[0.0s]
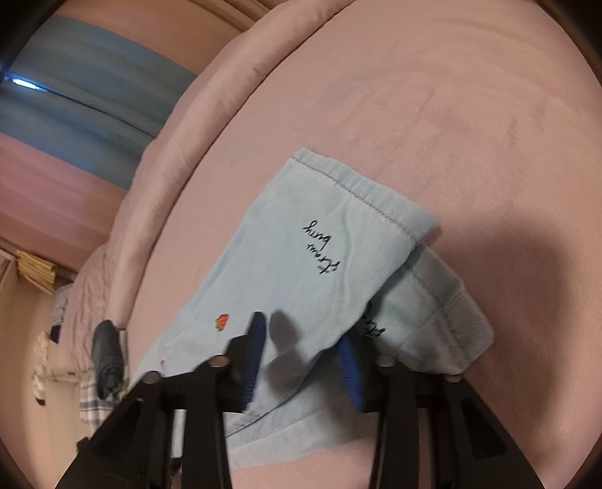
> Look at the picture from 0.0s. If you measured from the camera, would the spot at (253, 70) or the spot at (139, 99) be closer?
the spot at (253, 70)
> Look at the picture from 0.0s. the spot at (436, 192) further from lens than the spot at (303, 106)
no
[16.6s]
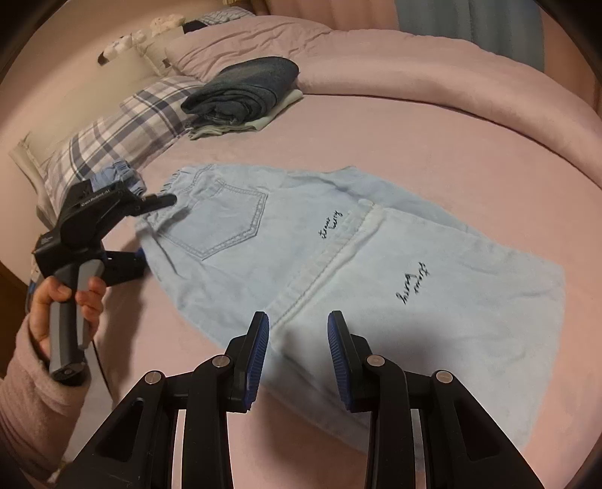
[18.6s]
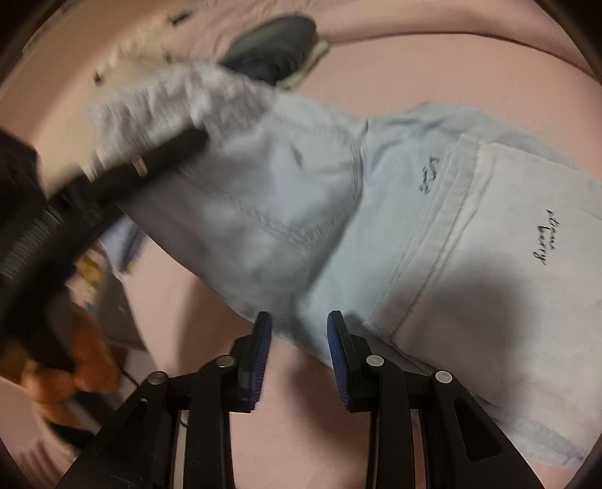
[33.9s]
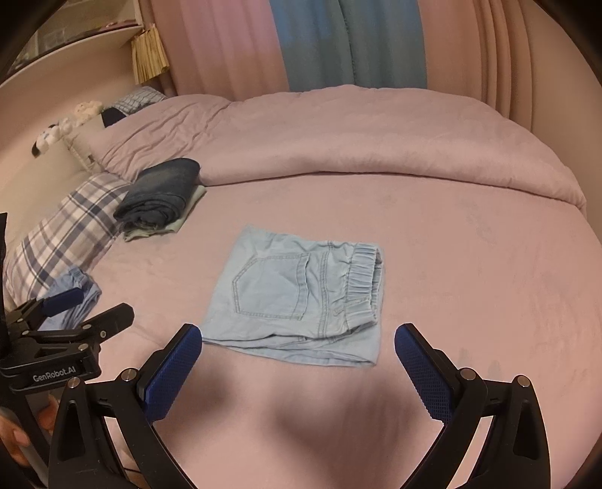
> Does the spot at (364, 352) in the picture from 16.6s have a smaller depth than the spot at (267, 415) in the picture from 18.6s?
yes
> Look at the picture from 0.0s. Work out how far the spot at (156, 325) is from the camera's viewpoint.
roughly 13.9 inches
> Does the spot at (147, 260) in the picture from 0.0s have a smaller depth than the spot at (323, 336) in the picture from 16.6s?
no
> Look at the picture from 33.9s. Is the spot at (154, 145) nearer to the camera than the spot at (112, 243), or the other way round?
the spot at (112, 243)
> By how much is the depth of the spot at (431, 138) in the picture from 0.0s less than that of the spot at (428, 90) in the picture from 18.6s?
2.5 inches
